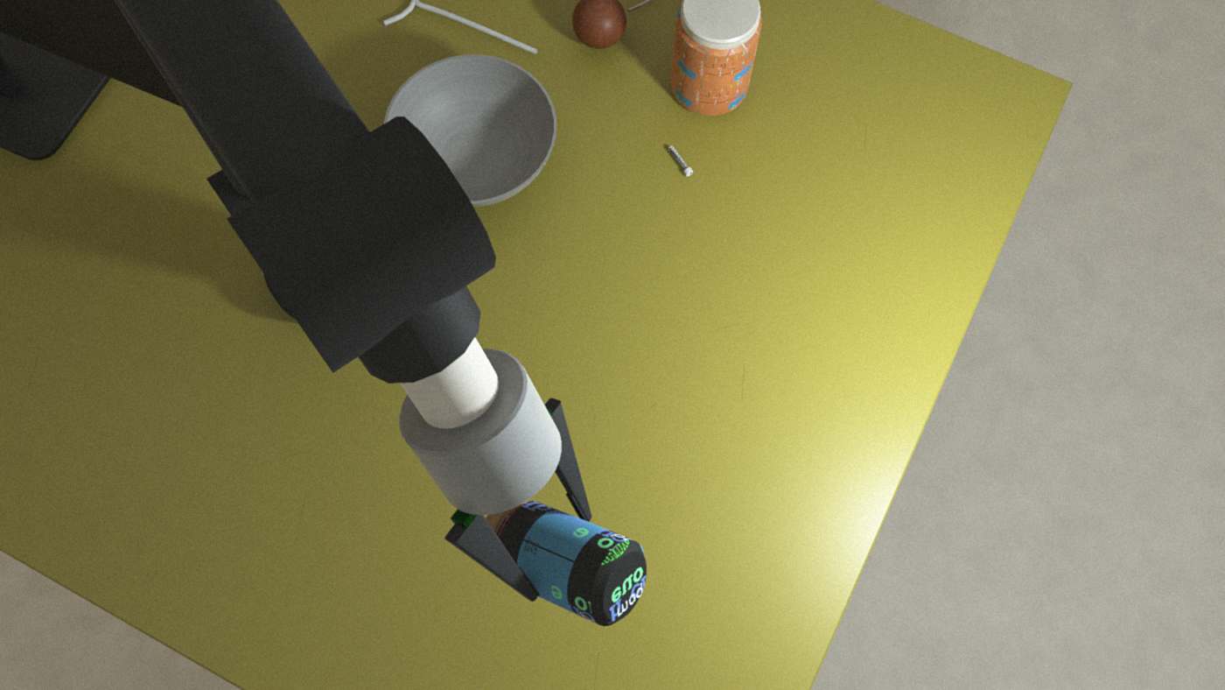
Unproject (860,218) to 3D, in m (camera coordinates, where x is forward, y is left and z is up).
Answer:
(1.211, -0.272, 0.139)

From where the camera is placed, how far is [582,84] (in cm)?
127.0

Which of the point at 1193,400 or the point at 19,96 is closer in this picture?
the point at 19,96

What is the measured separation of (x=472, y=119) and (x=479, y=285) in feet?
0.66

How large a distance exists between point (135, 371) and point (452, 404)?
65.6cm

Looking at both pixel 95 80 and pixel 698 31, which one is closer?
pixel 698 31

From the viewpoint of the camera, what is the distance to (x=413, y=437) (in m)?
0.65

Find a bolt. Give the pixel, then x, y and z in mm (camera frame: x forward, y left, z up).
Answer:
[682, 163], at (1226, -77, 202)

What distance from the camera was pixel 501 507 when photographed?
0.66 m

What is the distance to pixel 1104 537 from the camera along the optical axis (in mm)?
1895

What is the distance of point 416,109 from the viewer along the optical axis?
3.989 feet

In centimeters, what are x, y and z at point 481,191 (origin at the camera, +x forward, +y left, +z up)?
(121.2, 14.4, 16.9)

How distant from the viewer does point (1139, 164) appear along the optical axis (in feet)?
7.09

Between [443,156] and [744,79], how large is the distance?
1.125ft

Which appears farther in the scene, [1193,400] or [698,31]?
[1193,400]

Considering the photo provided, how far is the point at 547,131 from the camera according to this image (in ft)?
3.93

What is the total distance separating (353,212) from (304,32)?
2.818 ft

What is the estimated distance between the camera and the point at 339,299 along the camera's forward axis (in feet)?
1.72
